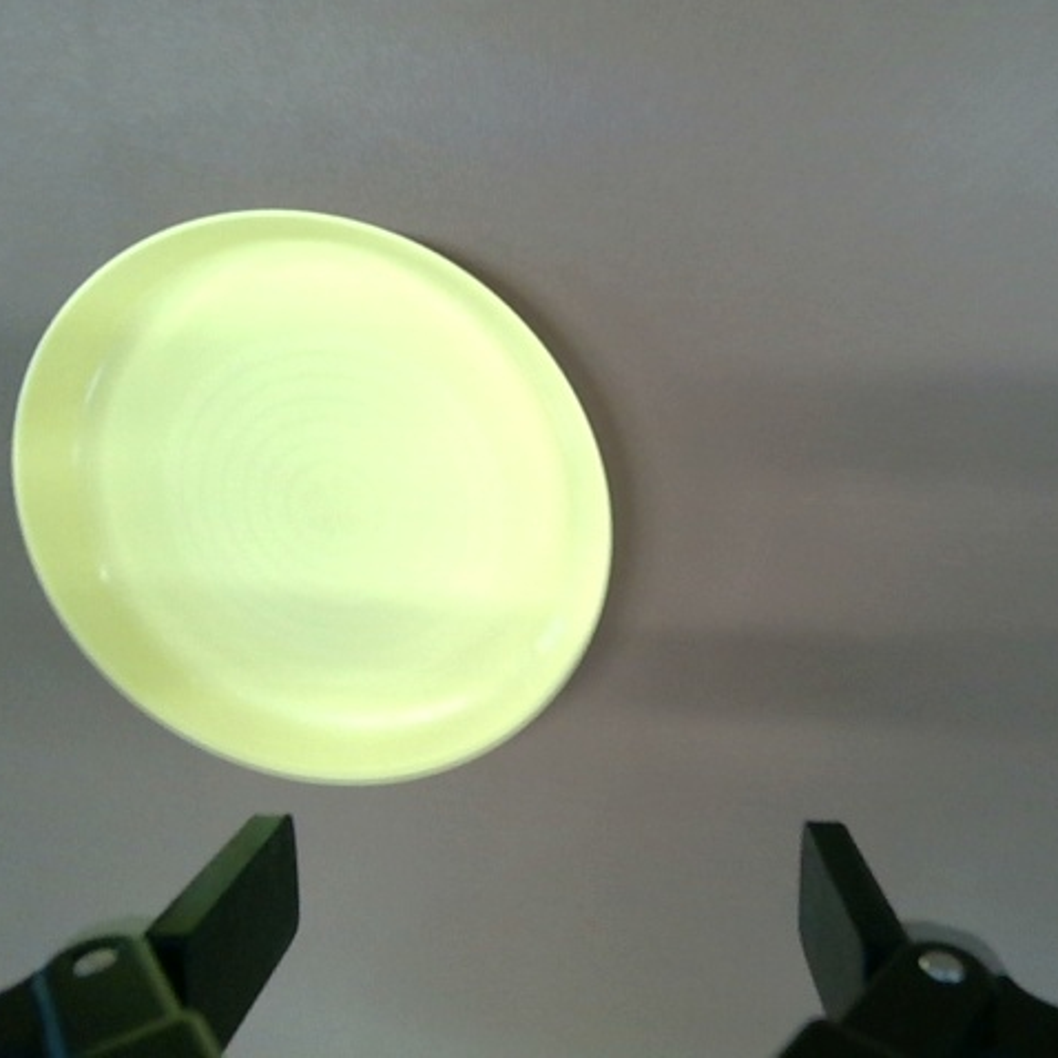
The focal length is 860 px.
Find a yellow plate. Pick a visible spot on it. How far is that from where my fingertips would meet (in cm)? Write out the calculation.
Where the fingertips would meet: pixel (557, 842), depth ≈ 16.4 cm
Yellow plate: pixel (310, 492), depth ≈ 27.5 cm
Ahead = object depth - fingertip depth = 27.5 - 16.4 = 11.1 cm
Right of the fingertips ≈ -8.7 cm
Down from the fingertips ≈ -7.2 cm
Straight-line distance = √(ahead² + right² + down²) = √(11.1² + (-8.7)² + (-7.2)²) = 15.8 cm
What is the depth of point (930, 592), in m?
0.281
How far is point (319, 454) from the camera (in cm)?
27.1
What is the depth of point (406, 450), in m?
0.269
